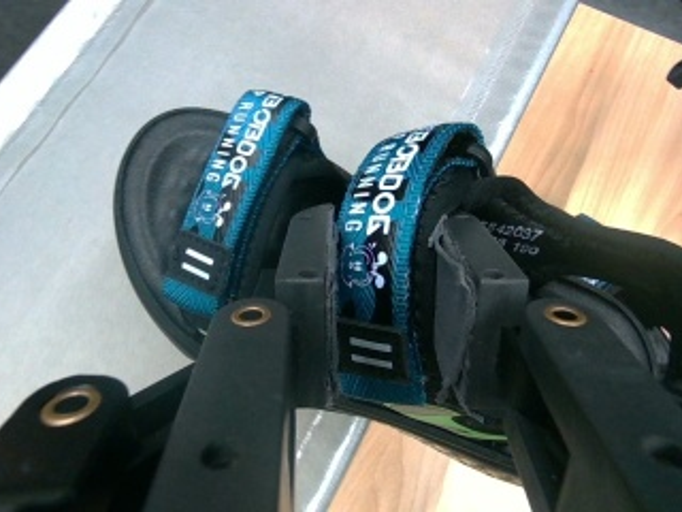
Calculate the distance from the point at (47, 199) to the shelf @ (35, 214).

0.4 inches

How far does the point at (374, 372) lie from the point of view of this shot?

4.0 inches

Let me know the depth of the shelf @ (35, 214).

9.5 inches

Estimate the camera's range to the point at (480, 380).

3.5 inches

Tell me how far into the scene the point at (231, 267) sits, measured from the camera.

4.9 inches

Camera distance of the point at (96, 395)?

2.5 inches

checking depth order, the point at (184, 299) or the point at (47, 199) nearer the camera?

The point at (184, 299)

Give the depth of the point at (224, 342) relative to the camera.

2.9 inches

